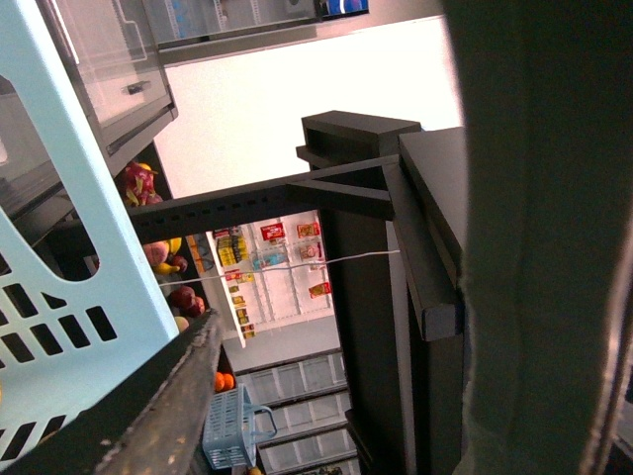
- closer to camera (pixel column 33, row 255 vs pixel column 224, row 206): Pixel column 33, row 255
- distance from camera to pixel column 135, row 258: 21.0 cm
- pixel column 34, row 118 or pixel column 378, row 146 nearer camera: Pixel column 34, row 118
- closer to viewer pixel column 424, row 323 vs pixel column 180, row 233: Pixel column 424, row 323
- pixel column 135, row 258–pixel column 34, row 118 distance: 7.9 cm
